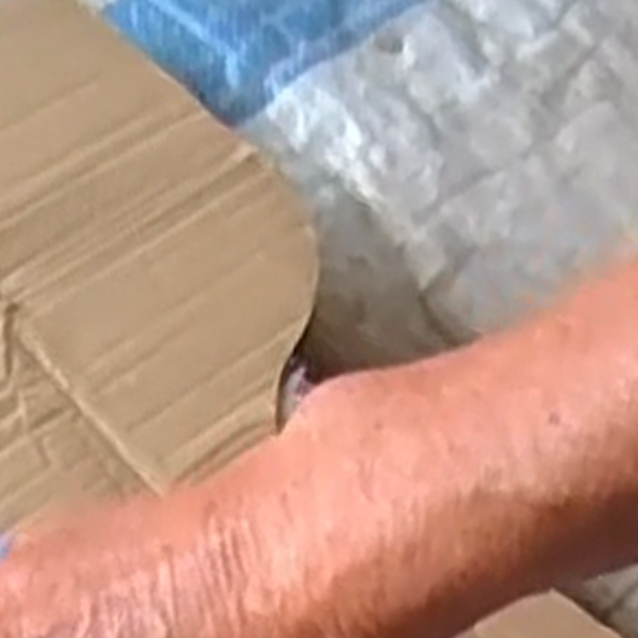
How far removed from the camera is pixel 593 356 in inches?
12.38

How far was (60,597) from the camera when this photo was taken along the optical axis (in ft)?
1.184

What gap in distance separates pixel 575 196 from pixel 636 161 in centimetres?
3.7

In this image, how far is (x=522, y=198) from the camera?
681 mm

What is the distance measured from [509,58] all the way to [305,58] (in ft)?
0.311

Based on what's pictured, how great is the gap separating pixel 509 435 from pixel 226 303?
22.8 cm

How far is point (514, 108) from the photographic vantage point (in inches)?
27.95

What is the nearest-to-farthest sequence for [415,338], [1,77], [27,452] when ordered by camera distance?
[27,452] < [1,77] < [415,338]

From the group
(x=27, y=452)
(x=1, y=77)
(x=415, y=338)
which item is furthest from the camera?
(x=415, y=338)

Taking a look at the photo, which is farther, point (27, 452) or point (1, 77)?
point (1, 77)

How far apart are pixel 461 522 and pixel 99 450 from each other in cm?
19.7

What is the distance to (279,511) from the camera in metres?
0.348

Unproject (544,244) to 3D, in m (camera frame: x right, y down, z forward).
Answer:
(0.094, -0.031, 0.671)

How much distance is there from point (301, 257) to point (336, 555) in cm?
22.4

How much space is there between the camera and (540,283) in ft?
2.192

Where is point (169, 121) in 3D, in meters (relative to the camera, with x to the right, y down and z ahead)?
(-0.053, -0.070, 0.562)

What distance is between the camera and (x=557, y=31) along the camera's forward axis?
0.744 m

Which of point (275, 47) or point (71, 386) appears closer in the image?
point (71, 386)

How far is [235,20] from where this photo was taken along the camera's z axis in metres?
0.725

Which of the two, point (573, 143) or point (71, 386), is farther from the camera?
point (573, 143)

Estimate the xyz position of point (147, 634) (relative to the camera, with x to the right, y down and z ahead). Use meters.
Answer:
(-0.037, 0.068, 0.348)

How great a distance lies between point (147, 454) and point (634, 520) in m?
0.218

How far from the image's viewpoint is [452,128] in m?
0.704
